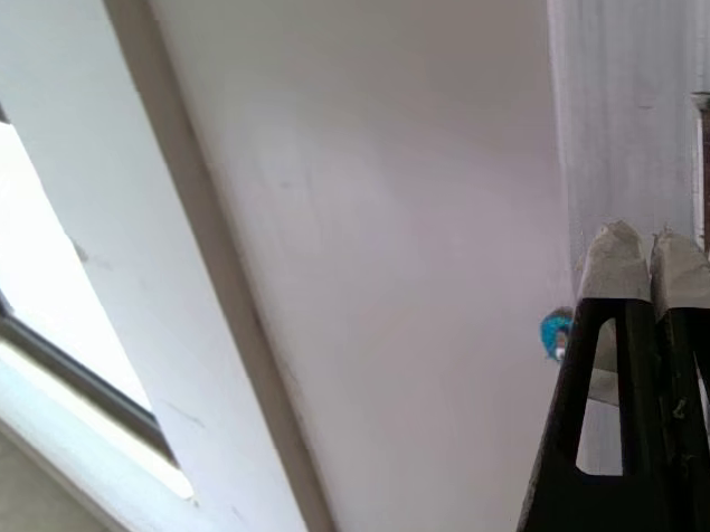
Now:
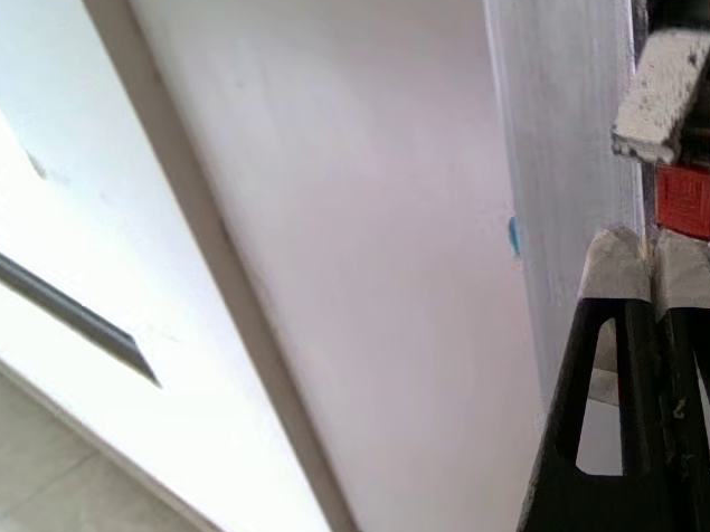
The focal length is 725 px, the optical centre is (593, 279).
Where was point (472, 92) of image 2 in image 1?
[511, 201]
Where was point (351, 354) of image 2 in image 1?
[376, 443]
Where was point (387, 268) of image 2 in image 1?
[418, 362]
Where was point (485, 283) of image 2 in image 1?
[516, 380]
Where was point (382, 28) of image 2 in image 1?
[428, 140]
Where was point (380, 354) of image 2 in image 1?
[406, 445]
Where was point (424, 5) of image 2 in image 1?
[469, 121]
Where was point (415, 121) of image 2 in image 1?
[454, 225]
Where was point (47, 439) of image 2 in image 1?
[57, 515]
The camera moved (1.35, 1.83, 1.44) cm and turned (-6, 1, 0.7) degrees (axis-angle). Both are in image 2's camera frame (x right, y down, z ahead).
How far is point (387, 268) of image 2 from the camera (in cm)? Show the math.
In image 1: (418, 362)
Lens distortion: small
Without the rotation = (418, 362) rotated by (6, -1, -0.7) degrees = (406, 288)
Shift in y = 288 - 268 = 20 px
Pixels from centre = 288 - 279 = 9 px
Depth = (focal length × move down - pixels from centre × move ahead) / shift = (725 × 1.83 - 9 × 1.44) / 20 = (1326.75 - 12.96) / 20 = 1313.79 / 20 = 65.7 cm
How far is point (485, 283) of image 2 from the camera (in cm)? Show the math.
In image 1: (516, 380)
Lens distortion: small
Without the rotation = (516, 380) rotated by (6, -1, -0.7) degrees = (505, 305)
Shift in y = 305 - 283 = 22 px
Pixels from centre = 305 - 279 = 26 px
Depth = (focal length × move down - pixels from centre × move ahead) / shift = (725 × 1.83 - 26 × 1.44) / 22 = (1326.75 - 37.44) / 22 = 1289.31 / 22 = 58.6 cm
